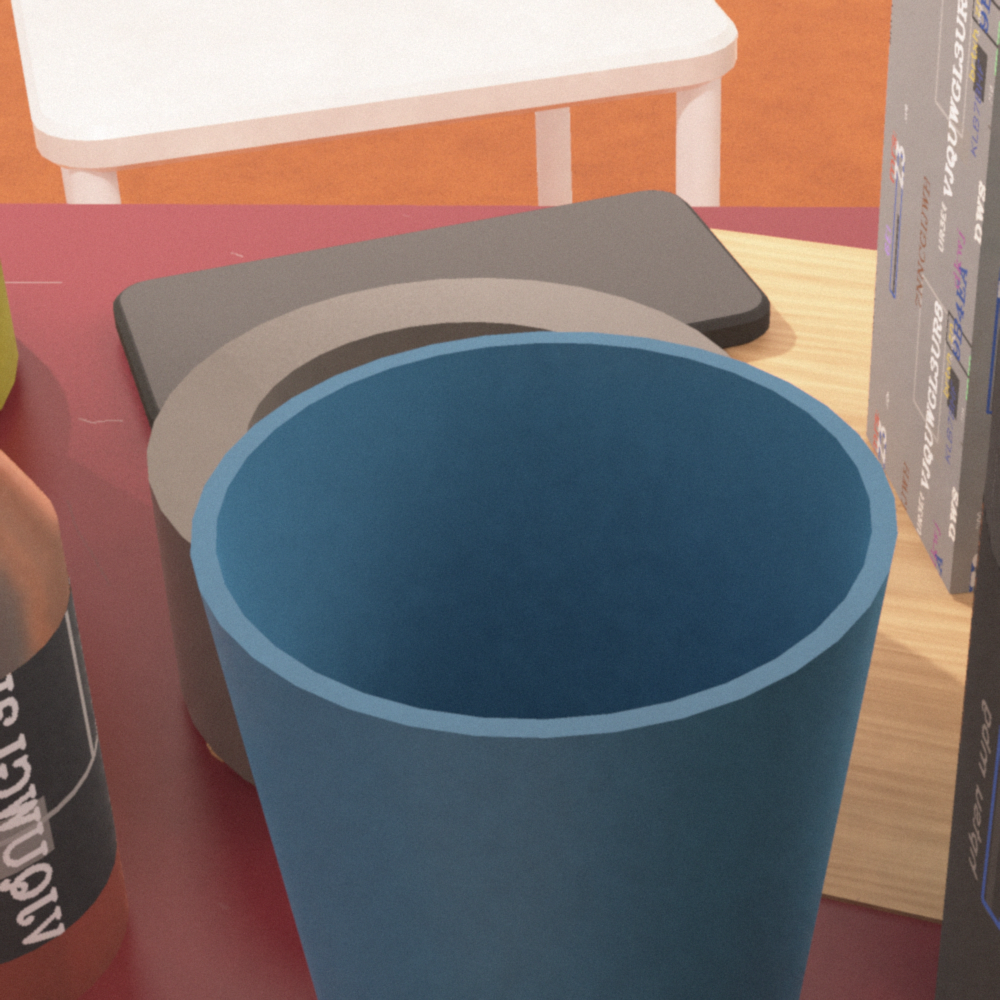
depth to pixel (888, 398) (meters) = 0.467
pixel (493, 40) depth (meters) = 1.412
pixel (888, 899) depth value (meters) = 0.375
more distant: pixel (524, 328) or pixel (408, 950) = pixel (524, 328)
